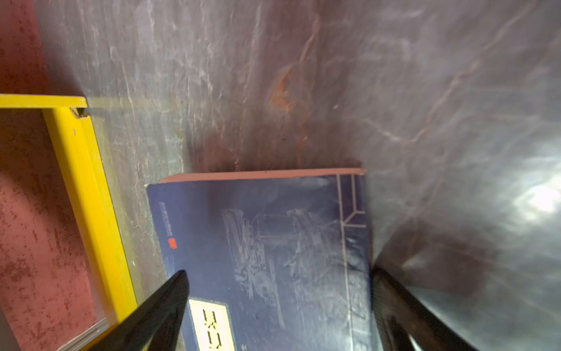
Between the surface at column 383, row 185 and the surface at column 301, row 37, how far is it?
A: 7 cm
B: 4 cm
C: 2 cm
A
How far is the surface at column 184, row 295 from me, looking through this camera?
A: 9 cm
B: 3 cm
C: 5 cm
A
Estimate the distance that separates the surface at column 242, row 124 and the surface at column 184, row 295.
A: 9 cm
B: 5 cm
A
I want to know how far the surface at column 387, row 260 is from the surface at column 320, row 107.
A: 7 cm
B: 15 cm
C: 31 cm
A
